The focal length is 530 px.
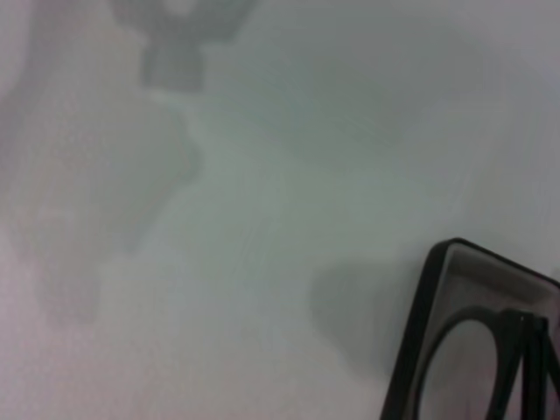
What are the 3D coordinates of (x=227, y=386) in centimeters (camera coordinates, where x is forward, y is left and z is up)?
(23.3, 2.6, -7.6)

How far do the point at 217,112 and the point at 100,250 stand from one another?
0.081 meters

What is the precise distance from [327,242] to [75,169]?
118mm

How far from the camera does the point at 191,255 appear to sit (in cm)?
23.6

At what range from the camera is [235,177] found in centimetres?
24.6

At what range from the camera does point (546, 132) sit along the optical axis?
304 mm

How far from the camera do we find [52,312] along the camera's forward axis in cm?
21.7

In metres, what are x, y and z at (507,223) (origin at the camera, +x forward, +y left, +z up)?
(0.288, -0.120, -0.006)

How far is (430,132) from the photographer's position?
0.922 ft

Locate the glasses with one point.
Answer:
(435,362)

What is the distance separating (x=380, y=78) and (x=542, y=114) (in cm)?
10.2

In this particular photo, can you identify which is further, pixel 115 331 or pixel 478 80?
pixel 478 80

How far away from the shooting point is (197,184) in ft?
0.789

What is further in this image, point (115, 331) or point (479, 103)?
point (479, 103)

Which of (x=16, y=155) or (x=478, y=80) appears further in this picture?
(x=478, y=80)

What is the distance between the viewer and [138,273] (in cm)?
22.8

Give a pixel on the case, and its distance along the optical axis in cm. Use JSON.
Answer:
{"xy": [419, 336], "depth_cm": 25.6}

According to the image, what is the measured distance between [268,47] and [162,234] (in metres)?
0.105

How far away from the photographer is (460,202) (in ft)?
0.921
